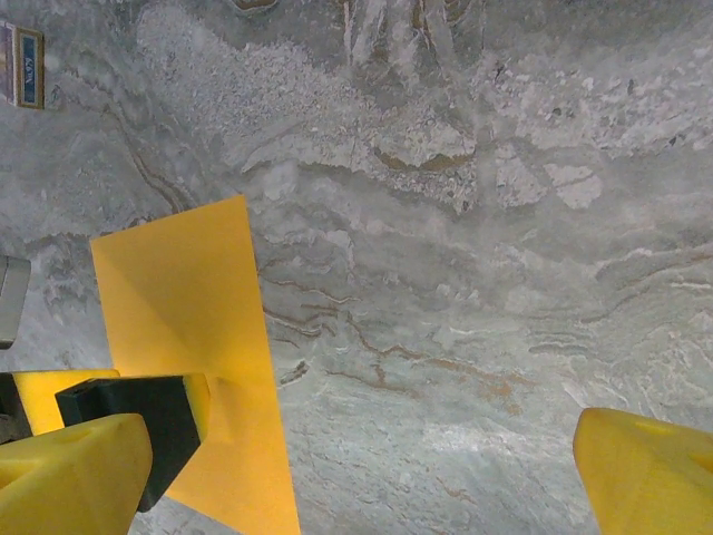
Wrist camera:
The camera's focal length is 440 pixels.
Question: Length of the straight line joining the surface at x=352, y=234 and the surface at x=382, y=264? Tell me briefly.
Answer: Estimated: 1.9 cm.

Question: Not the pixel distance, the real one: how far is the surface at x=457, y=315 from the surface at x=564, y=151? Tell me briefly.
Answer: Close to 6.4 cm.

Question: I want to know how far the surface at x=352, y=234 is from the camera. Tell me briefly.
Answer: Around 17.9 cm.

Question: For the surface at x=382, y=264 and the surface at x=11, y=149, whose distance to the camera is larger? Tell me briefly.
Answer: The surface at x=11, y=149 is the farther one.

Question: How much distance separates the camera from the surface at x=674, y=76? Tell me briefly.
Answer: Somewhere near 10.9 cm.

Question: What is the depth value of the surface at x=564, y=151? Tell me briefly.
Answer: I'd estimate 12.7 cm.

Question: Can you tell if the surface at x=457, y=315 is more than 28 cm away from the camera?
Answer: nope

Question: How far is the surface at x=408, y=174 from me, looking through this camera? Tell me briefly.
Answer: The depth is 15.9 cm.

